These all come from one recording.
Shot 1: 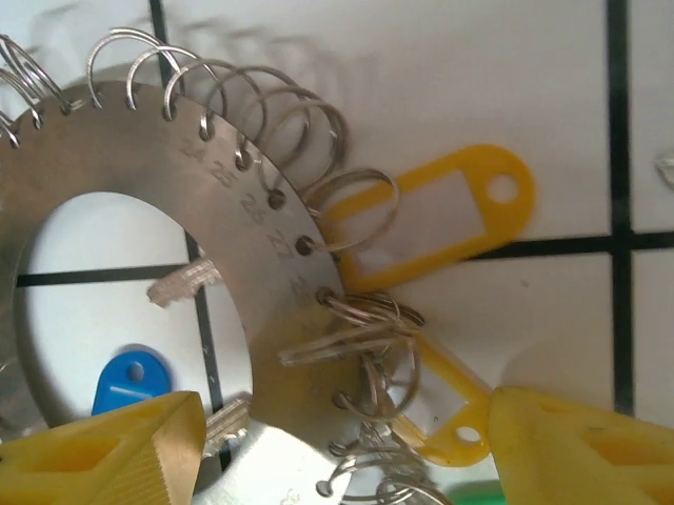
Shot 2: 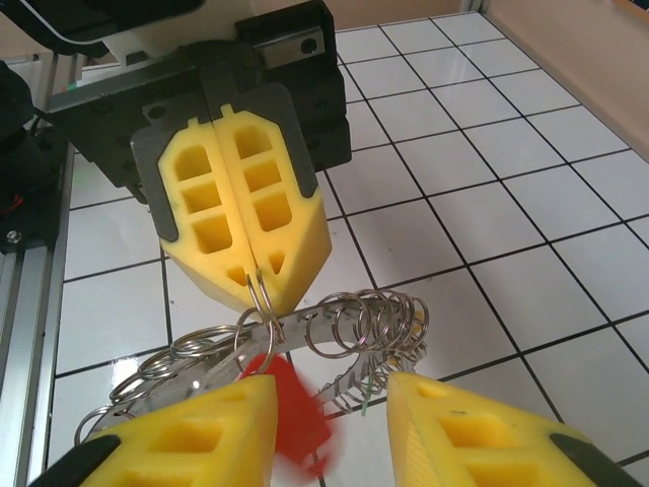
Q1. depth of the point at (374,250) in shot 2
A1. The z-distance from the camera to the point at (374,250) in shot 2 is 0.425 m.

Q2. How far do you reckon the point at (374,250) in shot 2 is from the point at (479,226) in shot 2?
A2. Going straight from the point at (374,250) in shot 2 to the point at (479,226) in shot 2 covers 0.122 m.

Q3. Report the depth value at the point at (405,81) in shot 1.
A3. The camera is separated from the point at (405,81) in shot 1 by 0.089 m.

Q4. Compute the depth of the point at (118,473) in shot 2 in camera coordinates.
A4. The photo places the point at (118,473) in shot 2 at a depth of 0.056 m.

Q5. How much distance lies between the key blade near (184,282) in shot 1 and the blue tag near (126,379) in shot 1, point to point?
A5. The segment joining the key blade near (184,282) in shot 1 and the blue tag near (126,379) in shot 1 has a length of 0.036 m.

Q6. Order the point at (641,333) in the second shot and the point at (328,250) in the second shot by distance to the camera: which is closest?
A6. Of the two, the point at (641,333) in the second shot and the point at (328,250) in the second shot, the one nearest the camera is the point at (328,250) in the second shot.

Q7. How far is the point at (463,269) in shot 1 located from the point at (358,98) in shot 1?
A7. The point at (358,98) in shot 1 lies at a distance from the point at (463,269) in shot 1 of about 0.045 m.

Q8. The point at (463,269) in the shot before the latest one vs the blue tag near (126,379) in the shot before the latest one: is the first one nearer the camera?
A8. yes

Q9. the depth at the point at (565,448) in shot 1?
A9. The distance from the camera to the point at (565,448) in shot 1 is 0.063 m.

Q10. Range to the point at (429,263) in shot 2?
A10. From the lens, the point at (429,263) in shot 2 is about 0.414 m away.

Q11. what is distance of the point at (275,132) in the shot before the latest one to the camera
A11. The camera is separated from the point at (275,132) in the shot before the latest one by 0.099 m.

